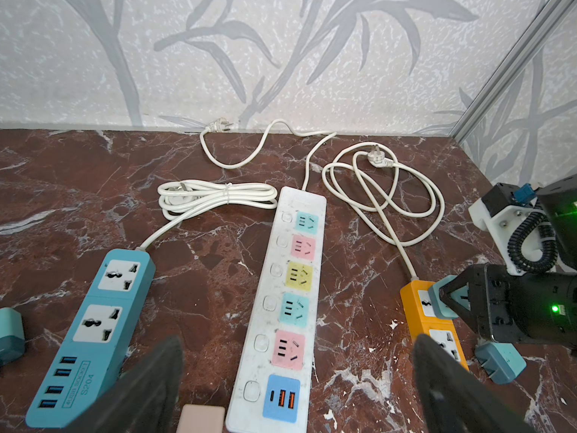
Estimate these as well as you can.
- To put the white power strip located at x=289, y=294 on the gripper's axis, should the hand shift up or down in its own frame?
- Down
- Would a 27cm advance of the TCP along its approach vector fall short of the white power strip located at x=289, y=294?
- No
